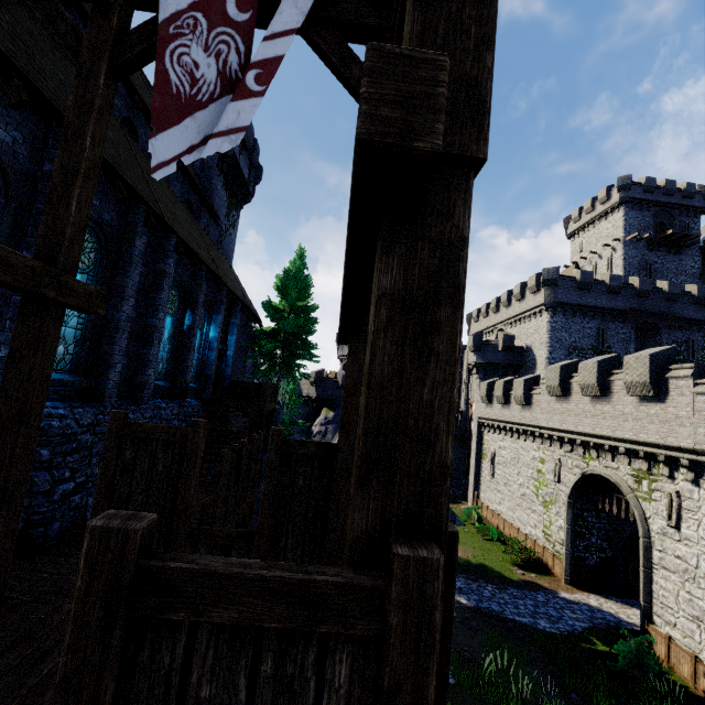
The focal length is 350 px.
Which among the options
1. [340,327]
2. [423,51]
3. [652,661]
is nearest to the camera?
[423,51]

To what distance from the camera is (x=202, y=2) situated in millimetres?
4023

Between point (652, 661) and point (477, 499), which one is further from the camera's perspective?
point (477, 499)

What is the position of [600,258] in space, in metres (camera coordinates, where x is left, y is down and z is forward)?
(-32.24, -12.22, 45.75)

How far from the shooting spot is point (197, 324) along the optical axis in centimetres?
1530

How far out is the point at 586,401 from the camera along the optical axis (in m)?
19.1

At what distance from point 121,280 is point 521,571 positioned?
24227mm

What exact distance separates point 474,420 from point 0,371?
33.3m

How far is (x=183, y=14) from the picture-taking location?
159 inches

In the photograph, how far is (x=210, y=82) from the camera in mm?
4176

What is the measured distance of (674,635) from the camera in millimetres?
13625

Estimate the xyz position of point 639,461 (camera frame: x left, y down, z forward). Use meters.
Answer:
(-13.05, 4.93, 16.03)

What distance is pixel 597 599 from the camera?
1823 centimetres

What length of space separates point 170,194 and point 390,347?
16.9m

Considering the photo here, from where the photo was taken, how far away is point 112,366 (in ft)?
32.2

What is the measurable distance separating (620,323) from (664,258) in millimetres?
15489

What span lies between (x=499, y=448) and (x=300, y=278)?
2111cm

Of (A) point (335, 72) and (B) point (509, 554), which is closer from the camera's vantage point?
(A) point (335, 72)

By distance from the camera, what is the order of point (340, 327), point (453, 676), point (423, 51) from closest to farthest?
point (423, 51), point (340, 327), point (453, 676)

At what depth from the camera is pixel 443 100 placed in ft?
3.40

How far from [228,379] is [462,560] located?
17.6m

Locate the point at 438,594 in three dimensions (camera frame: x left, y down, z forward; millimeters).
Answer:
(-272, 760, 1108)

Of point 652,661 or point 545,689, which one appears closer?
point 545,689
